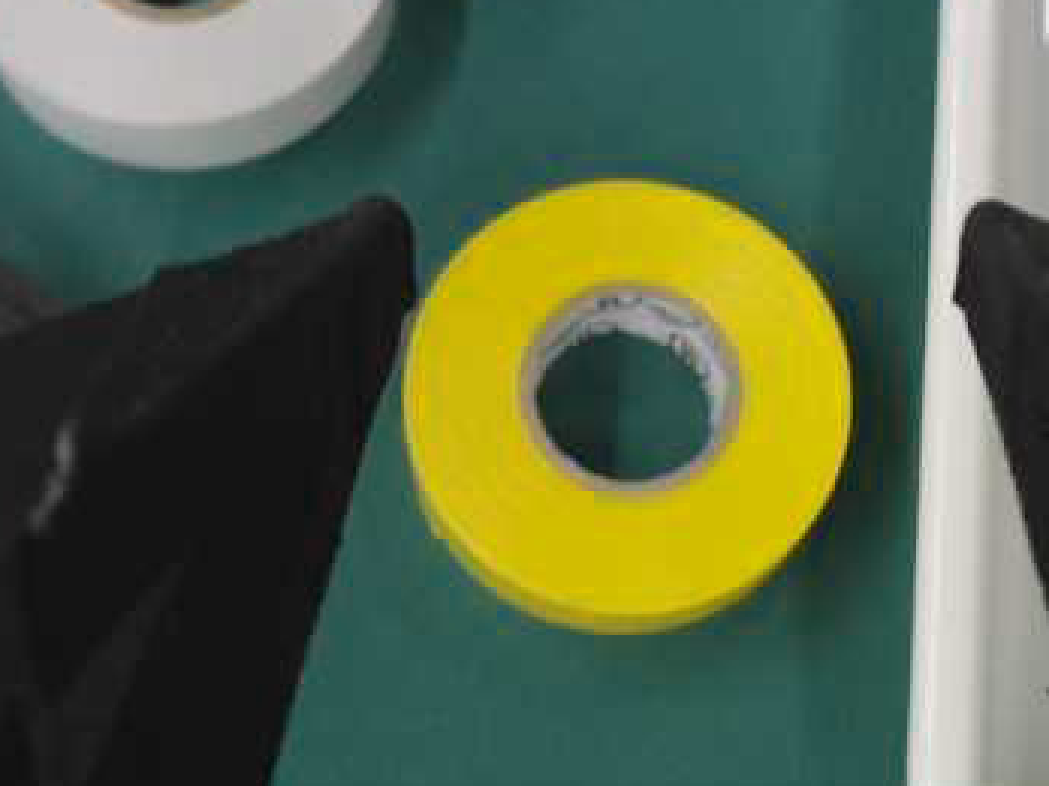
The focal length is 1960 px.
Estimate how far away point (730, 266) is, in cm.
33.4
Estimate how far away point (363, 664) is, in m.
0.318
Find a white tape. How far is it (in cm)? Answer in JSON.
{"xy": [206, 85], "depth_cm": 33.6}
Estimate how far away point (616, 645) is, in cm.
32.3
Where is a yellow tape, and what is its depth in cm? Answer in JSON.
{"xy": [613, 558], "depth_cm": 31.1}
